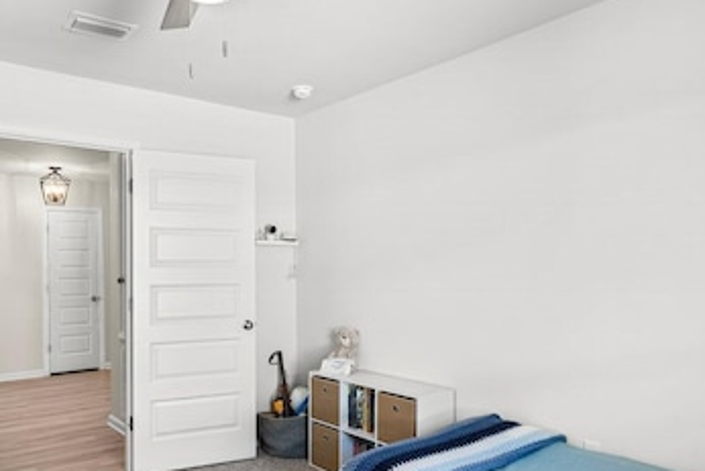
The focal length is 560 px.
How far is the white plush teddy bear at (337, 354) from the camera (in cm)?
404.7
